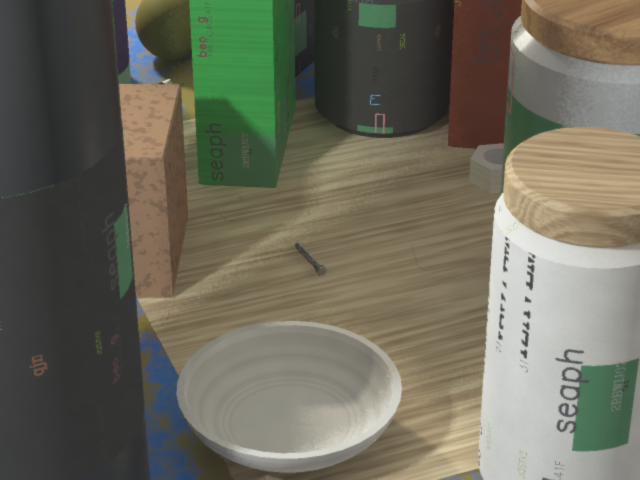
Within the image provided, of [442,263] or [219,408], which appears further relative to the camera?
[442,263]

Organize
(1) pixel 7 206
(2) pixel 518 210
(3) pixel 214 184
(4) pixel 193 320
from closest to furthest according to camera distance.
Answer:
(1) pixel 7 206, (2) pixel 518 210, (4) pixel 193 320, (3) pixel 214 184

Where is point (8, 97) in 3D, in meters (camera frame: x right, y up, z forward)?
(-0.090, 0.041, 0.452)

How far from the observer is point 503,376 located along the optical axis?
1.796 feet

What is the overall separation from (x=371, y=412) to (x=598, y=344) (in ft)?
0.401

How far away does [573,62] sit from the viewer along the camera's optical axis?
0.607m

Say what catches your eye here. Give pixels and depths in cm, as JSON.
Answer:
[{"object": "bolt", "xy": [311, 260], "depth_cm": 71.6}]

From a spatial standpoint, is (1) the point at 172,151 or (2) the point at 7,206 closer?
(2) the point at 7,206

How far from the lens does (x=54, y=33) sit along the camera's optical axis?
1.480ft

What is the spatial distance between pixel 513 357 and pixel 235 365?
14.0cm

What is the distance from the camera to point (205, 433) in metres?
0.581

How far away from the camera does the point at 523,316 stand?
52.7 cm

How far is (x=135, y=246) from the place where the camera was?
68.1cm

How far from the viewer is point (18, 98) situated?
1.486 feet

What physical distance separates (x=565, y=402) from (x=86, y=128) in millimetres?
189

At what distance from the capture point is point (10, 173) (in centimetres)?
46.4

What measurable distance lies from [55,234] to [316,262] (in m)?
0.246

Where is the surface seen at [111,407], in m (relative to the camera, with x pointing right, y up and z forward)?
(-0.071, -0.057, 0.532)
